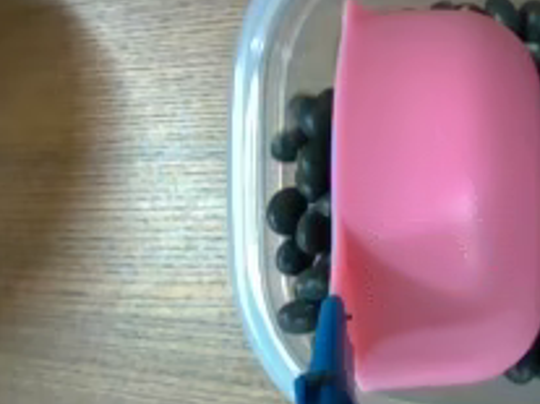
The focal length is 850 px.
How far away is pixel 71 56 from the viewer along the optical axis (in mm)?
307

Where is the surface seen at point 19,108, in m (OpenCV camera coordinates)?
(-0.089, -0.033, 0.318)

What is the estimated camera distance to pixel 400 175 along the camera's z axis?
0.453ft

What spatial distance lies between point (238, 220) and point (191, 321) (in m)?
0.102

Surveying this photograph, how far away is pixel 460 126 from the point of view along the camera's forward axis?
5.48 inches

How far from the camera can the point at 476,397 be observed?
0.175m

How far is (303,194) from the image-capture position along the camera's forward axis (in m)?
0.180

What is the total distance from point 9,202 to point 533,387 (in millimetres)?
208

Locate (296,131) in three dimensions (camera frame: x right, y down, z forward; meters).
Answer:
(0.006, -0.014, 0.181)

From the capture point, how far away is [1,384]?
0.316 metres

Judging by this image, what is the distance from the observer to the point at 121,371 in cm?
28.9

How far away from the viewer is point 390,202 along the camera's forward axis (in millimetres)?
138

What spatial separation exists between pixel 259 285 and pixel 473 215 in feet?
0.189

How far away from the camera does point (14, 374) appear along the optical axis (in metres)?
0.313

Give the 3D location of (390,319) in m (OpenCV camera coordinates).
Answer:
(0.020, 0.019, 0.136)
